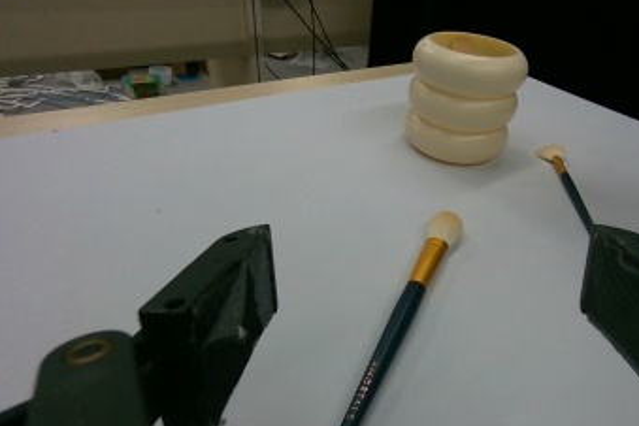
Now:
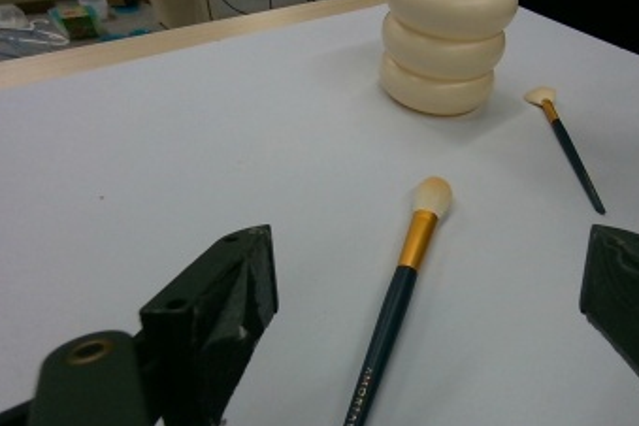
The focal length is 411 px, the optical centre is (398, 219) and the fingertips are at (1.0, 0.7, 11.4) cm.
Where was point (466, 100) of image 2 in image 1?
[481, 151]
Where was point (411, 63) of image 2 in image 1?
[433, 117]
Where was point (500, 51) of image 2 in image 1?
[513, 110]
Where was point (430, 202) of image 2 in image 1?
[442, 231]
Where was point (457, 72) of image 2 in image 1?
[473, 126]
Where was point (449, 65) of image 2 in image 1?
[467, 119]
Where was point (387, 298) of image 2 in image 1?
[396, 308]
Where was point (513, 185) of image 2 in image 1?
[521, 225]
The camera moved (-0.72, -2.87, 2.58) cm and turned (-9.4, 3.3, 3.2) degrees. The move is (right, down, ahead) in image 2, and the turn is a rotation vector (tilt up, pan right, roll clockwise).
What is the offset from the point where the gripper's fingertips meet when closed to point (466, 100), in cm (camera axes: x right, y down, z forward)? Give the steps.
Same point in image 1: (481, 151)
Lens distortion: small
Corrected for the turn = (481, 151) rotated by (9.4, -3.3, -3.2) degrees = (454, 76)
Shift in y = 76 − 100 = -24 px
Pixels from centre = 76 − 219 = -143 px
Depth = (focal length × move down − pixels from centre × move ahead) ÷ shift = (411 × (-2.87) − (-143) × 2.58) ÷ (-24) = (-1179.57 − (-368.94)) ÷ (-24) = -810.63 ÷ (-24) = 33.8 cm
Right of the camera = (x − centre x) × depth ÷ focal length = (466 − 398) × 33.8 ÷ 411 = 5.6 cm
Down from the camera = (y − centre y) × depth ÷ focal length = (100 − 219) × 33.8 ÷ 411 = -9.8 cm
Offset = (right, down, depth) − fingertips = (5.6, -9.8, 33.8) − (1.0, 0.7, 11.4) = (4.6, -10.5, 22.4) cm
If I closed now, would that point be between the fingertips? no
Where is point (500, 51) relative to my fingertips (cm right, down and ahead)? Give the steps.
Same point in image 1: (513, 110)
Lens distortion: small
Corrected for the turn = (513, 110) rotated by (9.4, -3.3, -3.2) degrees = (486, 30)
Shift in y = 30 − 51 = -21 px
Pixels from centre = 30 − 219 = -189 px
Depth = (focal length × move down − pixels from centre × move ahead) ÷ shift = (411 × (-2.87) − (-189) × 2.58) ÷ (-21) = (-1179.57 − (-487.62)) ÷ (-21) = -691.95 ÷ (-21) = 33.0 cm
Right of the camera = (x − centre x) × depth ÷ focal length = (500 − 398) × 33.0 ÷ 411 = 8.2 cm
Down from the camera = (y − centre y) × depth ÷ focal length = (51 − 219) × 33.0 ÷ 411 = -13.5 cm
Offset = (right, down, depth) − fingertips = (8.2, -13.5, 33.0) − (1.0, 0.7, 11.4) = (7.2, -14.2, 21.6) cm
If I closed now, would that point be between the fingertips? no
